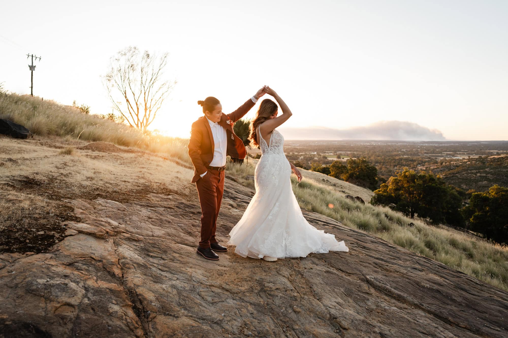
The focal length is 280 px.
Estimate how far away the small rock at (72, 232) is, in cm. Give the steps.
Edges: (64, 233), (78, 232)
Real span ≈ 15.8 cm
Span in the image = √((78 − 64)² + (233 − 232)²) = 14 px
Depth = focal length × real span ÷ span in the image = 280 × 15.8 ÷ 14 = 316.0 cm
